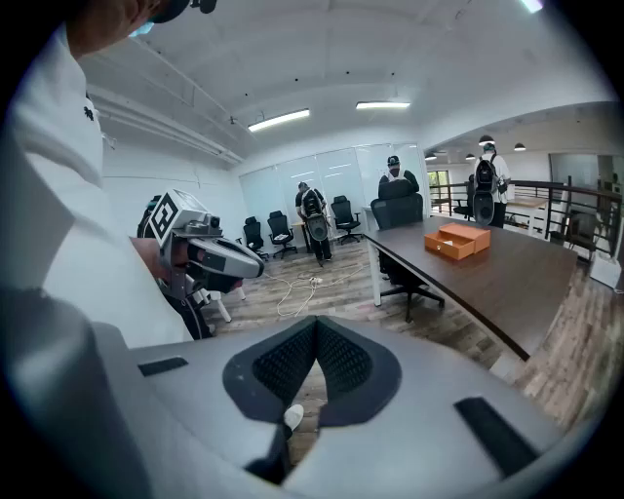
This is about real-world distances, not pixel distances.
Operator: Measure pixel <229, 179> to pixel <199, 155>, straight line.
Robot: 107 cm
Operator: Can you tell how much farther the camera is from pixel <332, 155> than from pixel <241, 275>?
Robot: 334 cm
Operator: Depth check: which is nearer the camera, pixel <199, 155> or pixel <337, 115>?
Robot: pixel <199, 155>
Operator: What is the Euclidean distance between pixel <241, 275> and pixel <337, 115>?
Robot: 470 cm
